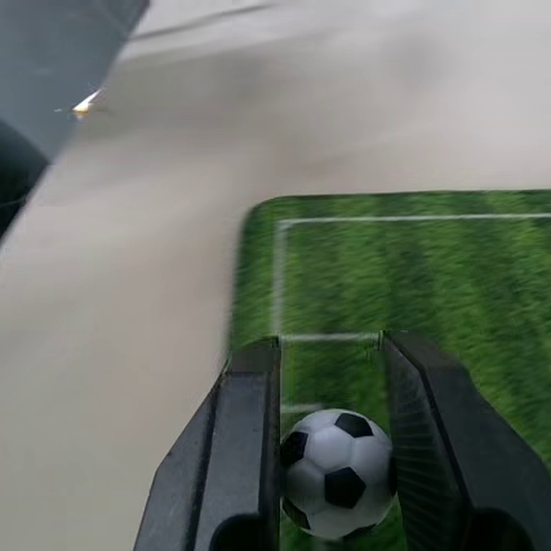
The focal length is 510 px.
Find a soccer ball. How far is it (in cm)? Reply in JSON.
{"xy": [336, 452], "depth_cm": 8.3}
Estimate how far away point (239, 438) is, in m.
0.07
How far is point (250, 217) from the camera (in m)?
0.18
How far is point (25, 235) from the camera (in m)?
0.19
